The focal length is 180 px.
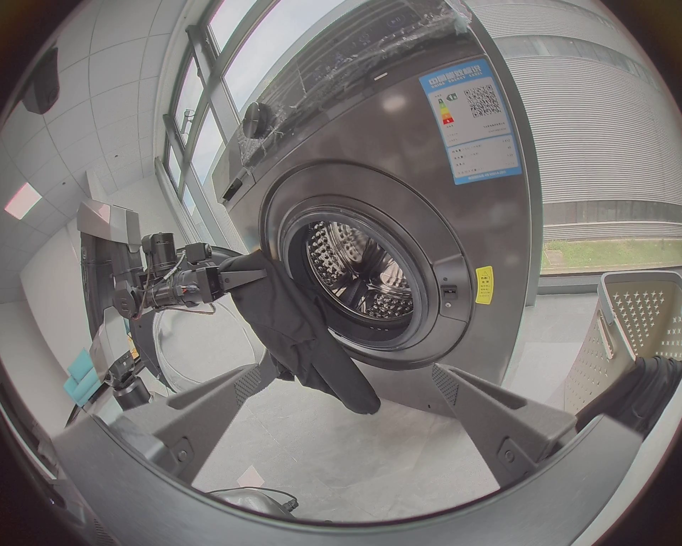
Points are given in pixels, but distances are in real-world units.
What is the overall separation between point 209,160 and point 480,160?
2.33 m

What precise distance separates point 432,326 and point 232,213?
528mm

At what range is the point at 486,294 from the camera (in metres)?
0.19

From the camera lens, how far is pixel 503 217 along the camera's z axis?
14.2 centimetres

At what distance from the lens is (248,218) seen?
15.77 inches

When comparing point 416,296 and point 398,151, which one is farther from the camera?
point 416,296

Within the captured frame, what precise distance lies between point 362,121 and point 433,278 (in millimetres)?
212

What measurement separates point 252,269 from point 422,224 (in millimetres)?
258

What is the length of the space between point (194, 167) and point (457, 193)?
2917 millimetres

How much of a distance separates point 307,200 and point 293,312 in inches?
7.25

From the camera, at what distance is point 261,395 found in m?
0.74

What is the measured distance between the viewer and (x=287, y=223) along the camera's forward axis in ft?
1.10

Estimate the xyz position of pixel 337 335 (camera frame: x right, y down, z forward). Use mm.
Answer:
(-8, 161, 461)

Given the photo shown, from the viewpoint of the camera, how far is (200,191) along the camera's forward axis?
6.432ft

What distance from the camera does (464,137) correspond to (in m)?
0.12

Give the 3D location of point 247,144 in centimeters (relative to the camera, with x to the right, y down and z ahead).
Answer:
(-16.6, -22.8, 26.5)

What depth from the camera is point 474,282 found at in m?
0.20

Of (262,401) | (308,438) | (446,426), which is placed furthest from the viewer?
(262,401)

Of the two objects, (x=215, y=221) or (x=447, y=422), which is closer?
(x=447, y=422)

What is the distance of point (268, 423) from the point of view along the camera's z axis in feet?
1.96

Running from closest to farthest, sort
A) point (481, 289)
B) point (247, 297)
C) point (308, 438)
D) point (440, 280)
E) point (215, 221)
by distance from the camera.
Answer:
1. point (481, 289)
2. point (440, 280)
3. point (247, 297)
4. point (308, 438)
5. point (215, 221)

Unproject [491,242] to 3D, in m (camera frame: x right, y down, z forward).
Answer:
(0.160, -0.033, 0.162)

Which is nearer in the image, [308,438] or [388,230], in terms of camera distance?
[388,230]
